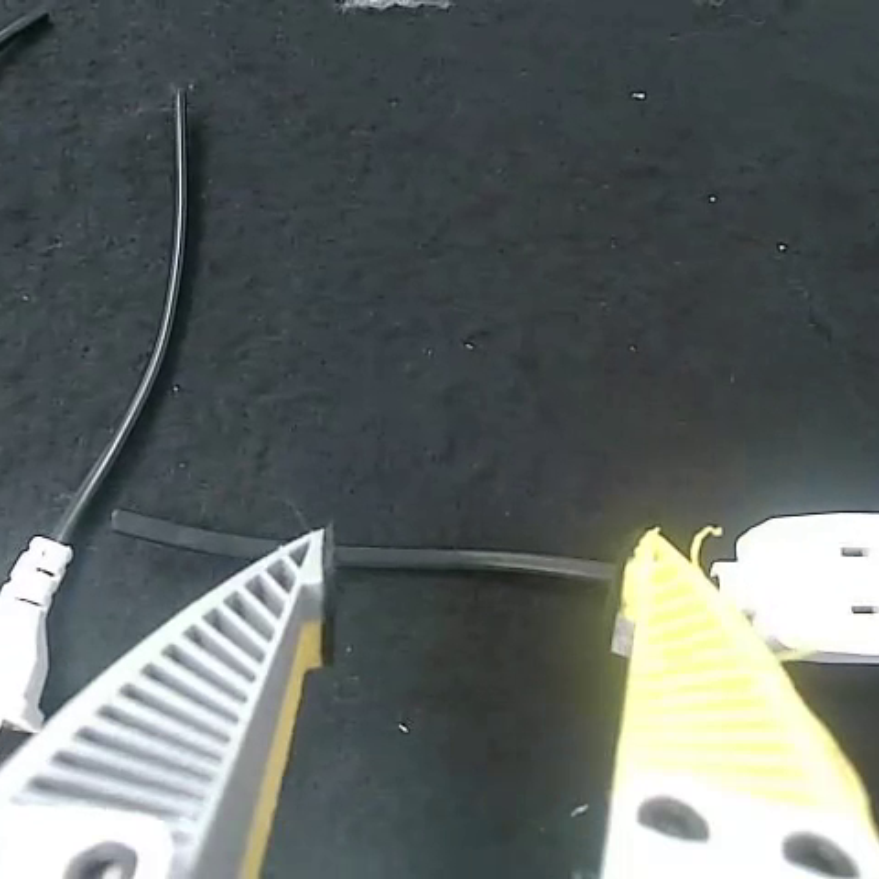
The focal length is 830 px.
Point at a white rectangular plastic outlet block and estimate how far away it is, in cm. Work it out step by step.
Pixel: (837, 586)
Opposite edges: (862, 513), (862, 661)
Apparent size = 661 − 513 = 148 px
Physical size ≈ 3.0 cm
Depth = focal length × physical size / apparent size = 830 × 3.0 / 148 = 16.8 cm
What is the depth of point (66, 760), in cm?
8.0
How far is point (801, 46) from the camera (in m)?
0.259
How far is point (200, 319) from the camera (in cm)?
21.3
